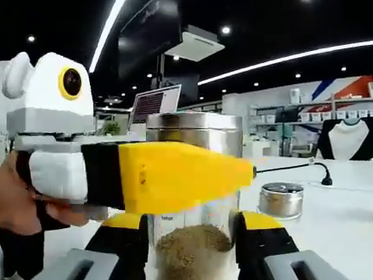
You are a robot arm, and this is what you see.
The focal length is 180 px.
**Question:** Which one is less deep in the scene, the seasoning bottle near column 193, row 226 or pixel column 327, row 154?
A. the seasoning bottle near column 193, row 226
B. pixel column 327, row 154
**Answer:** A

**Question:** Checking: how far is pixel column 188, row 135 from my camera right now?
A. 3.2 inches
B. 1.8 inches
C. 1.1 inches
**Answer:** A

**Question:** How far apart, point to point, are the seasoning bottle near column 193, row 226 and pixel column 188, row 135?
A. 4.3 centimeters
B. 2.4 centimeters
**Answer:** A

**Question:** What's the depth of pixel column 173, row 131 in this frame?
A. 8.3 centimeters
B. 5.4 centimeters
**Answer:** A

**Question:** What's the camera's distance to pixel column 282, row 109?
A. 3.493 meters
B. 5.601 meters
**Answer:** A

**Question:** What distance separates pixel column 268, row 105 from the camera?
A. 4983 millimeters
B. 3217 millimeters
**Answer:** A

